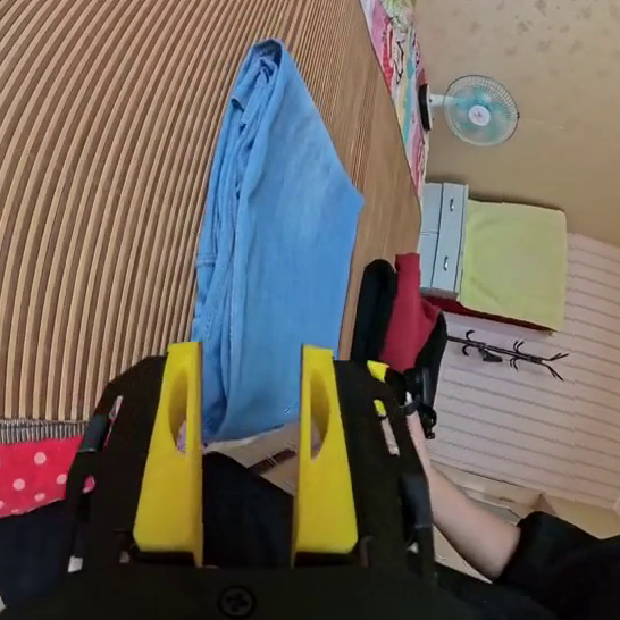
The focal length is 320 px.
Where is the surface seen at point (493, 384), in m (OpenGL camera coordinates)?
(1.382, -0.502, -2.159)

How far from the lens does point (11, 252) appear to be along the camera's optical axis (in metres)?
0.10

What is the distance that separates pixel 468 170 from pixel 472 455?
2.02 m

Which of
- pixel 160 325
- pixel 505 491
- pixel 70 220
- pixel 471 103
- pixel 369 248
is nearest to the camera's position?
pixel 70 220

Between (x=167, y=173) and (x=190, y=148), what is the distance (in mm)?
27

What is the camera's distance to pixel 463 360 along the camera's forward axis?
2.26 m

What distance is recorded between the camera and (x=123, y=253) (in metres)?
0.16

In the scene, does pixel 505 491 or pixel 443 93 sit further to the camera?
pixel 505 491

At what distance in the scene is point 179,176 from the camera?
189mm

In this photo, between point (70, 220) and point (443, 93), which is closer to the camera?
point (70, 220)

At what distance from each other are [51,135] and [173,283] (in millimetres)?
117

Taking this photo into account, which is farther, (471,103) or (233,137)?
(471,103)

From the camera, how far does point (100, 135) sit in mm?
131

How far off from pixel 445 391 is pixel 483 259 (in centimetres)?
98.3

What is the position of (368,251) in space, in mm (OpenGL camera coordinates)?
(116, 115, -629)

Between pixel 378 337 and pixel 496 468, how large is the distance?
89.72 inches

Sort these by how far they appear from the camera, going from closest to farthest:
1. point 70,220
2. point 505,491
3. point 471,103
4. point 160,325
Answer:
point 70,220, point 160,325, point 471,103, point 505,491

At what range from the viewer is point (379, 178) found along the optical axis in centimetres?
65.0

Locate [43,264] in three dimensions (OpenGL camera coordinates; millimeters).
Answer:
(-120, 26, -113)

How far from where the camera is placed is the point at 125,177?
152 mm

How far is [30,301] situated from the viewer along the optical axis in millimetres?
108

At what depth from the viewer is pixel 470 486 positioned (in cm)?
209.3

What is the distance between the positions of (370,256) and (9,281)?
2.022ft
